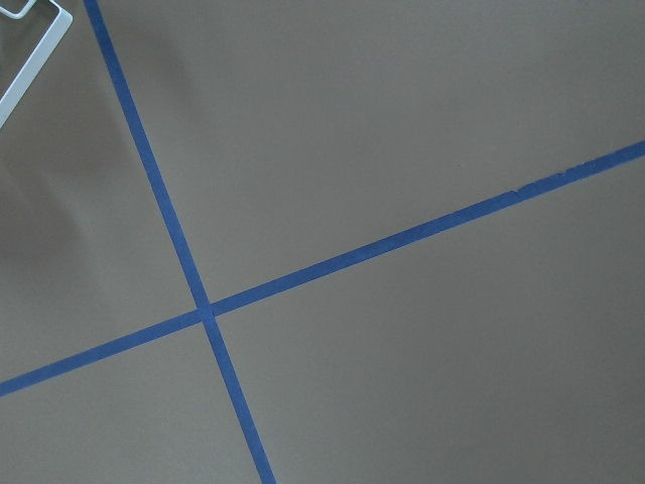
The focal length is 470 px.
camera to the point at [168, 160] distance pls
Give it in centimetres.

That's 33.4 centimetres.

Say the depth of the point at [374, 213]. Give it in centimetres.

The depth is 32.3 centimetres.

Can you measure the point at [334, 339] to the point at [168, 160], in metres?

About 0.172 metres, straight-line.

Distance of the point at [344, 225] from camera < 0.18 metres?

no

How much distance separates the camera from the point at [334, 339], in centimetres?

Looks like 32.9 centimetres.

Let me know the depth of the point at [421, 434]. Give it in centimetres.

Estimated at 32.6 centimetres.

